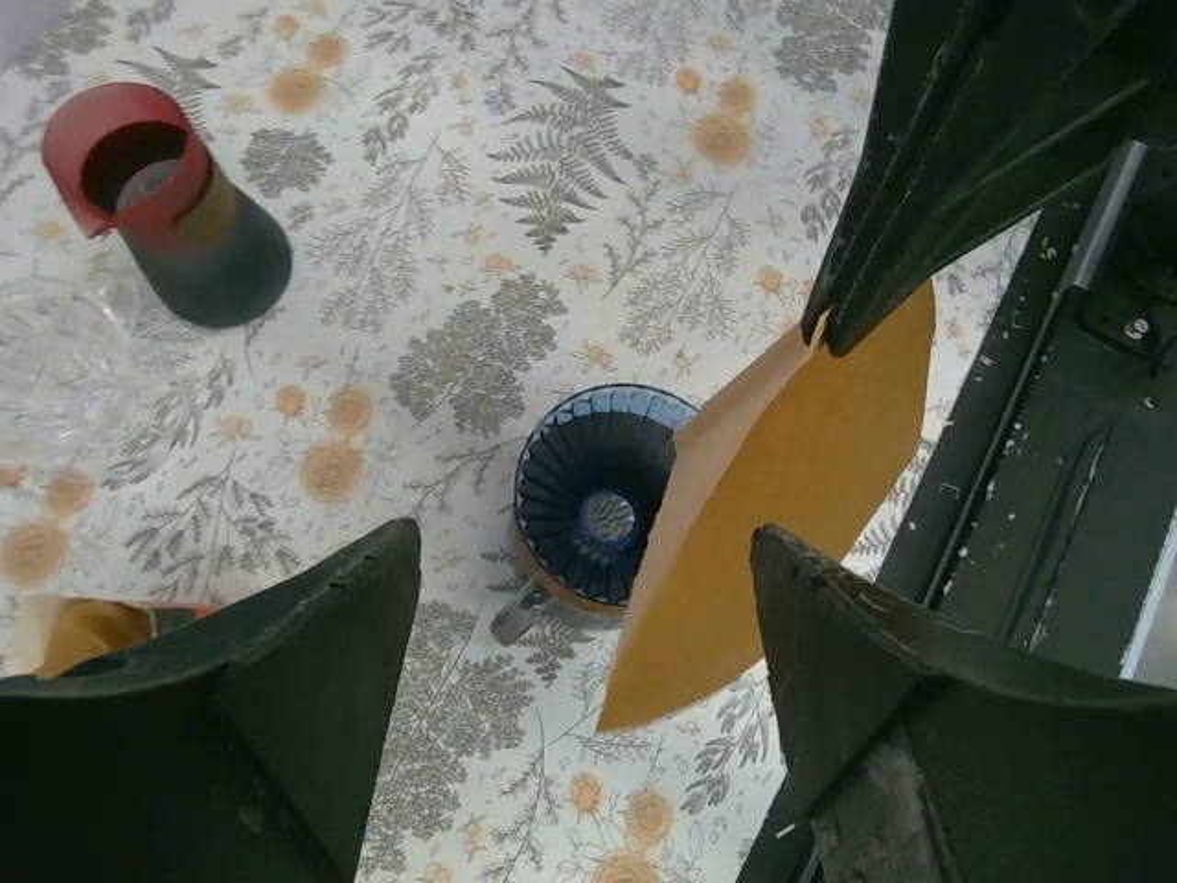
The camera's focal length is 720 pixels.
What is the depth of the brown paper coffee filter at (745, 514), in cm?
17.4
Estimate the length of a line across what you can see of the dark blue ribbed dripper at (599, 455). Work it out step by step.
True size ≈ 8.9 cm
Endpoints: (555, 579), (625, 385)
Size in the image = √((625 - 555)² + (579 - 385)²) = 206 px
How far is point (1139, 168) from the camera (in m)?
0.546
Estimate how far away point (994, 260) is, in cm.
52.3
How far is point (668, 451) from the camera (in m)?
0.338
